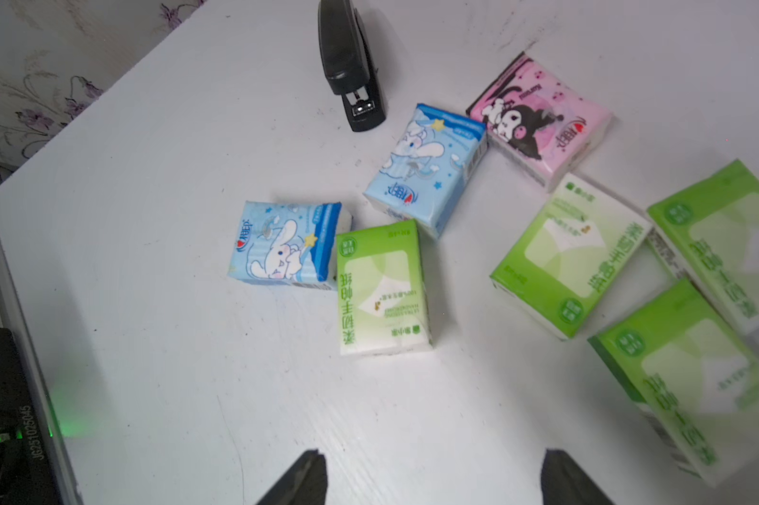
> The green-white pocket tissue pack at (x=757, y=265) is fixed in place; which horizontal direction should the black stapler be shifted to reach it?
right
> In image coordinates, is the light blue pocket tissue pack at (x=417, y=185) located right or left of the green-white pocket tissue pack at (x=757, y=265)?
left
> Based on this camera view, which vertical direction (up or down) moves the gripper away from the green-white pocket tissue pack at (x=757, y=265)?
down
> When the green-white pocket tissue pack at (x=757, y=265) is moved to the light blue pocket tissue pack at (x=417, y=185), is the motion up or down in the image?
up
